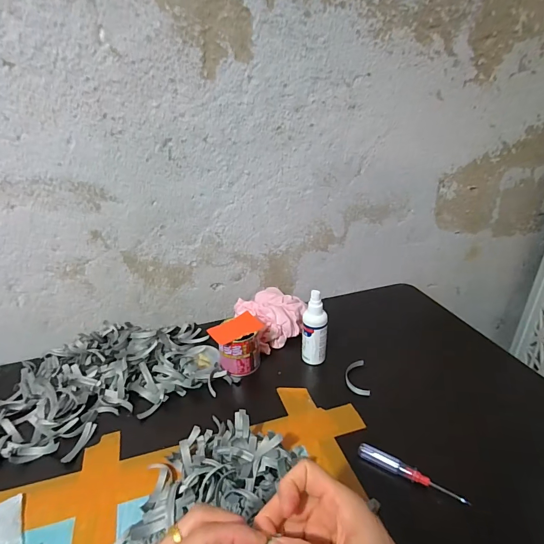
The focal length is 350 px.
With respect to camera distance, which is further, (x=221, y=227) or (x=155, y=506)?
(x=221, y=227)

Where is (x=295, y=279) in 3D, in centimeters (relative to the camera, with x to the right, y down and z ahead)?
(4.9, 1.6, 72.0)

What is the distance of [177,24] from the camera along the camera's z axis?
47.8 centimetres

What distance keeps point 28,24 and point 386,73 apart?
525 millimetres

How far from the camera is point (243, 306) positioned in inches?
24.89

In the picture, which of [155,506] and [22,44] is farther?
[22,44]

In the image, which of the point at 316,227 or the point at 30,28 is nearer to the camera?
the point at 30,28

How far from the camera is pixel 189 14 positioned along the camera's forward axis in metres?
0.477

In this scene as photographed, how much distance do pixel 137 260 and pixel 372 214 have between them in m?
0.459

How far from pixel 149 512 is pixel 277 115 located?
56.8 cm

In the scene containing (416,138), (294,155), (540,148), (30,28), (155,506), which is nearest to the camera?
(155,506)

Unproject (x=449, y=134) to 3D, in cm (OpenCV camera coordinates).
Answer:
(35.1, -27.2, 68.9)

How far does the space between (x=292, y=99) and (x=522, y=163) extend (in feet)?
1.847

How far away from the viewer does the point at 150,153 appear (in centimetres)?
53.4

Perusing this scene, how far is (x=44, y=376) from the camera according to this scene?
21.41 inches

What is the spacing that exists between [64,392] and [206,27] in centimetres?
56.4

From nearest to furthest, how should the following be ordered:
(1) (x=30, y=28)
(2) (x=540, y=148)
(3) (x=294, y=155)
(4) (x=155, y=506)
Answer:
1. (4) (x=155, y=506)
2. (1) (x=30, y=28)
3. (3) (x=294, y=155)
4. (2) (x=540, y=148)

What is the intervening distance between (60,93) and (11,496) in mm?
500

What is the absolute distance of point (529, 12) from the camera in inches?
24.54

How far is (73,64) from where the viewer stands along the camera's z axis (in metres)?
0.459

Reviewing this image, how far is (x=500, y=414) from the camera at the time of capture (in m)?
0.618

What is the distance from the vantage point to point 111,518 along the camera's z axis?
37.1 centimetres

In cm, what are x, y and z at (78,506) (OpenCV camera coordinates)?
(-21.4, 25.8, 38.3)
